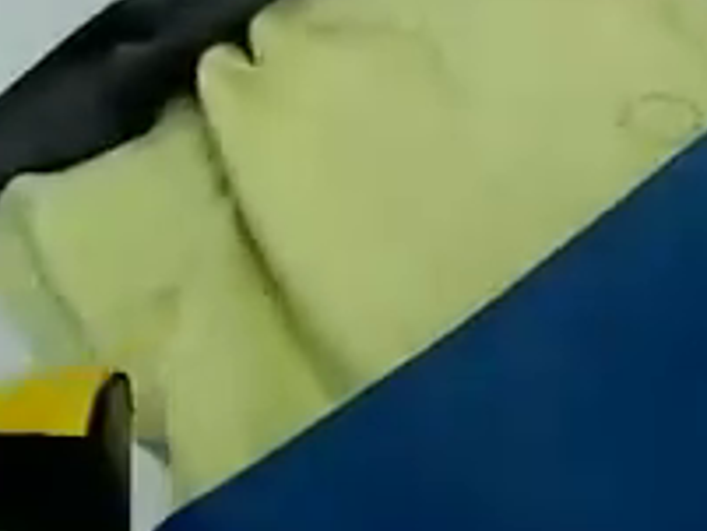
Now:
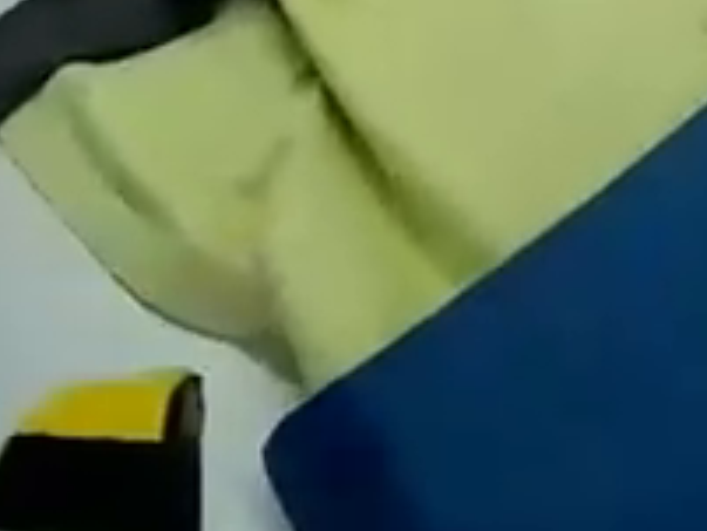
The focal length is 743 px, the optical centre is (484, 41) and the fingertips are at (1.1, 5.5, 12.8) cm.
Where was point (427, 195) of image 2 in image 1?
[316, 308]
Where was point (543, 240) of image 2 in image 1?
[425, 355]
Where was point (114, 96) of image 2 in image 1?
[56, 208]
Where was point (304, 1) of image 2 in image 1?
[225, 111]
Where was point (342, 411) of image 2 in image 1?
[206, 527]
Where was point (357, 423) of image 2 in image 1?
out of view
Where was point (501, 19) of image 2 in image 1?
[414, 120]
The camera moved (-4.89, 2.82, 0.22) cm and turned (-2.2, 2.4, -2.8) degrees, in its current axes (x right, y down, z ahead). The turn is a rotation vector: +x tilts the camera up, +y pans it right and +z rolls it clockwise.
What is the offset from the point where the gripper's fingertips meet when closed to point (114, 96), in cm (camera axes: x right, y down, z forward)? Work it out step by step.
In image 1: (56, 208)
Lens distortion: too large to triangulate
Depth: about 26.4 cm
Right of the camera: about -14.4 cm
Down from the camera: about 2.1 cm
Offset = (right, down, depth) - fingertips = (-14.4, 2.1, 26.4) - (1.1, 5.5, 12.8) = (-15.5, -3.4, 13.6) cm
Between the fingers? no
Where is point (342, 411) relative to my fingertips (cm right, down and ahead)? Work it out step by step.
In image 1: (206, 527)
Lens distortion: too large to triangulate
Depth: about 13.9 cm
Right of the camera: about -3.0 cm
Down from the camera: about 7.7 cm
Offset = (right, down, depth) - fingertips = (-3.0, 7.7, 13.9) - (1.1, 5.5, 12.8) = (-4.1, 2.2, 1.1) cm
Between the fingers? no
